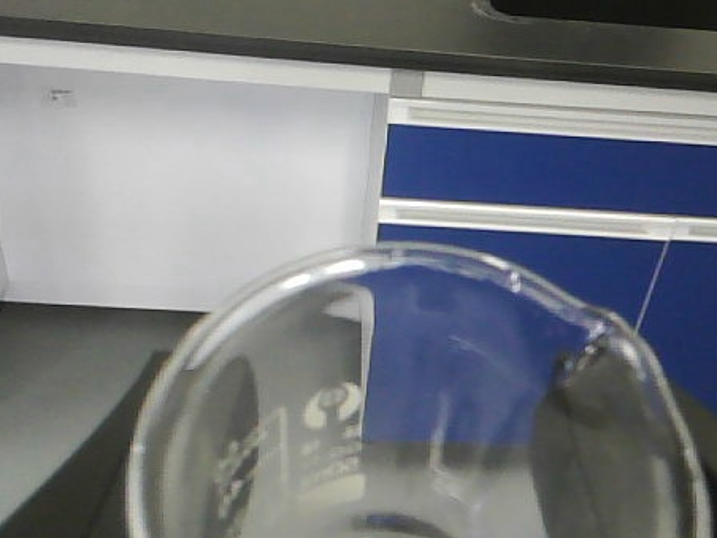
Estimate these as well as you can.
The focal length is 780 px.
Can you see whether pixel [387, 26] or pixel [202, 262] is farther from the camera?
A: pixel [387, 26]
B: pixel [202, 262]
Answer:
B
Depth estimate for pixel [73, 397], please.
A: 561.6 cm
B: 142.9 cm
C: 283.3 cm
Answer:
B
Guess how far pixel [449, 267] is from the lens.
A: 11.1 cm
B: 19.0 cm
C: 32.5 cm
Answer:
A
Pixel [479, 243] is how far from the camera?
A: 45.9 cm
B: 68.8 cm
C: 103.0 cm
D: 30.7 cm
Answer:
C
Is pixel [713, 10] less than 200 cm from the camera?
A: No
B: Yes
Answer:
B
What distance is pixel [286, 42] from the camera at?
A: 49.1 cm
B: 84.5 cm
C: 145.6 cm
Answer:
B
